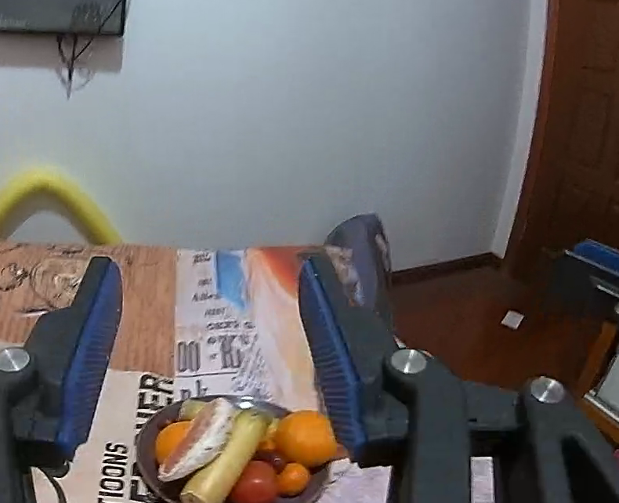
The z-distance from the camera to the spot at (x=600, y=163) is 1.84 m.
Looking through the camera, the door at (x=604, y=81) is about 1.74 m away.
The z-distance from the camera to the spot at (x=150, y=333) is 0.63 m.
